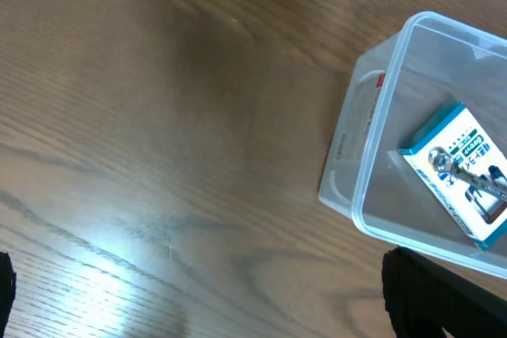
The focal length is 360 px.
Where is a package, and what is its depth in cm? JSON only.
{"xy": [485, 215], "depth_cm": 36.3}
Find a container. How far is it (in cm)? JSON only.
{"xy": [443, 64], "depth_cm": 38.6}
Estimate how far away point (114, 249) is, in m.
0.35
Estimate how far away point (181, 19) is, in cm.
36.0
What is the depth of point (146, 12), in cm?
35.6
